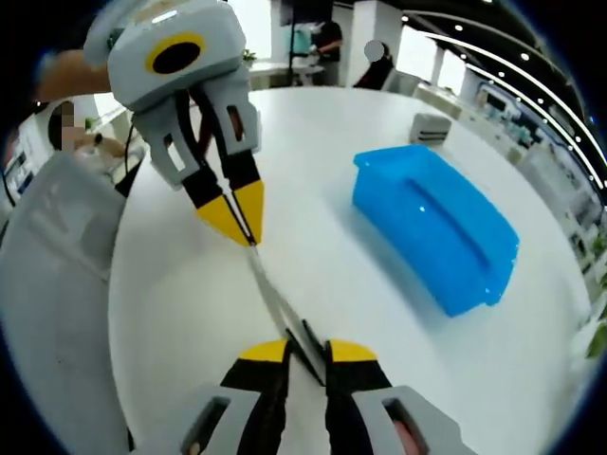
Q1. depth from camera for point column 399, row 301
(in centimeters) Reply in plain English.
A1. As far as I can tell, point column 399, row 301 is 14.1 cm from the camera.

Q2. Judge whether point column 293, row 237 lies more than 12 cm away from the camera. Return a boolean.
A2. true

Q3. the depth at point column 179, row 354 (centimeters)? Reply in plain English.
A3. Point column 179, row 354 lies at roughly 10.9 cm from the camera.

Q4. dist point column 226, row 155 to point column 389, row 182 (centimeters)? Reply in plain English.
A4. Taking depth into account, point column 226, row 155 and point column 389, row 182 are 12.1 cm apart.

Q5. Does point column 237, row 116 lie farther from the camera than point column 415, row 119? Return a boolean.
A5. false

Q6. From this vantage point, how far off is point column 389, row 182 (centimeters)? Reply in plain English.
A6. The distance from the camera to point column 389, row 182 is 14.4 cm.

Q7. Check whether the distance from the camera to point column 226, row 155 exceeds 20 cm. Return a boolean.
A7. false

